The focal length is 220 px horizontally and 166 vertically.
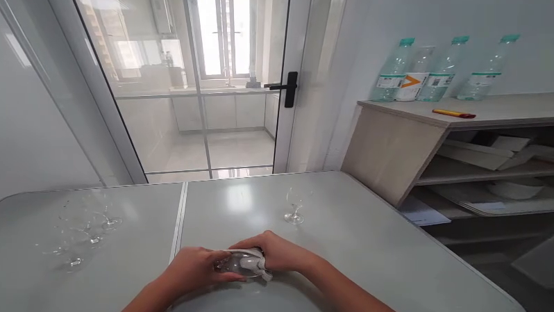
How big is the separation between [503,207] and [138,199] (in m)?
1.669

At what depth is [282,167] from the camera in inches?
46.46

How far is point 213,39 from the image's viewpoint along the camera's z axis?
2.685m

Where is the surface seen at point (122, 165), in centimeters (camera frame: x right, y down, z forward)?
(-74.5, 5.5, 91.6)

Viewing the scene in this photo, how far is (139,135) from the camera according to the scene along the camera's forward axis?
5.392 ft

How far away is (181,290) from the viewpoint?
30.2cm

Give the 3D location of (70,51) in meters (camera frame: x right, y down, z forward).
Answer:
(-0.677, -0.462, 0.620)

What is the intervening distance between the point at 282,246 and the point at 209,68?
127.90 inches

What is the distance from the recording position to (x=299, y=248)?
399 mm

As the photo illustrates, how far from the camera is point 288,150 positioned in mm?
1110

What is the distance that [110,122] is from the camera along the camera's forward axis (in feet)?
2.567

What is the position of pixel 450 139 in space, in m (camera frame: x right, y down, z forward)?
(0.573, -0.070, 0.874)

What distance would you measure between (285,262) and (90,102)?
3.072 feet

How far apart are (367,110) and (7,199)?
1.272 m

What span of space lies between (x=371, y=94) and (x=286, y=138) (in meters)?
0.401

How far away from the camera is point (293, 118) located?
994 millimetres

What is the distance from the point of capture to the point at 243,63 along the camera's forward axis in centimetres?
289.8

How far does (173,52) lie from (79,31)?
1.888 m
